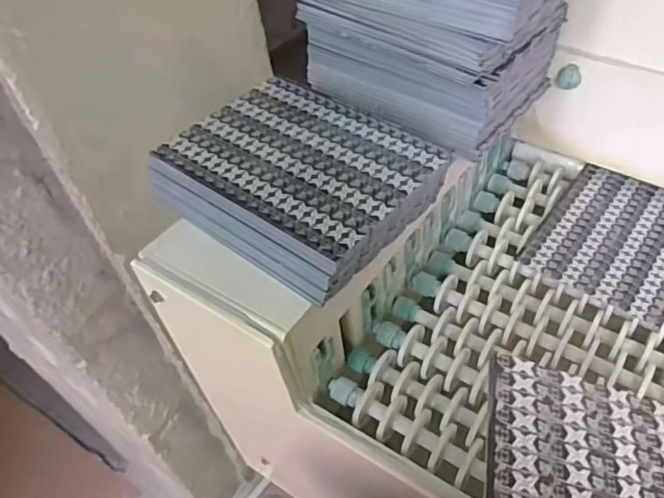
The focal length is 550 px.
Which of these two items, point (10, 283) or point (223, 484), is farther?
point (223, 484)

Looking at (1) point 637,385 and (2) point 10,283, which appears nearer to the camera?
(1) point 637,385

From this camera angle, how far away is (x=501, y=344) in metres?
0.491

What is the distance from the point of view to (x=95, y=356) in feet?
2.691

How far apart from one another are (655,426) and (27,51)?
0.624 m

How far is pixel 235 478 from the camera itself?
4.262 ft

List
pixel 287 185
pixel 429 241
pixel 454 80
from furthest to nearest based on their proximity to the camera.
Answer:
pixel 429 241
pixel 454 80
pixel 287 185

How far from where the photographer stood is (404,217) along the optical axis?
0.424m

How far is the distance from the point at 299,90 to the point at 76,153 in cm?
29.2

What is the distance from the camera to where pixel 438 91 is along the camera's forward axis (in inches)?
18.94

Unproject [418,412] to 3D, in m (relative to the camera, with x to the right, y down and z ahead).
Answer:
(0.073, 0.135, 0.447)

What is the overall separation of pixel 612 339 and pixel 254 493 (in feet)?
3.541

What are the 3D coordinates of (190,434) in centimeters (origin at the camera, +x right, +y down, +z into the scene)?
(-26.9, 36.2, 109.5)

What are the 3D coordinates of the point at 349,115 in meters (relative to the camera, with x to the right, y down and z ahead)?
(0.017, -0.111, 0.474)

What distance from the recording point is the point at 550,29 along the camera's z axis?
498 mm

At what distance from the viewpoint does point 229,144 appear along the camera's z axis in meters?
0.462

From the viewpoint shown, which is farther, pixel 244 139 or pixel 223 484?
pixel 223 484

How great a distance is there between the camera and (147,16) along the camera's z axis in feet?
2.206

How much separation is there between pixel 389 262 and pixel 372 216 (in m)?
0.114

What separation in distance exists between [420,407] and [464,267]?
17.2 centimetres

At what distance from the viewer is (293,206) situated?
0.402 meters

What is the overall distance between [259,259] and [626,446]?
0.903ft

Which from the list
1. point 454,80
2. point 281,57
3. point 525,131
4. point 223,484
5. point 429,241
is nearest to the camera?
point 454,80
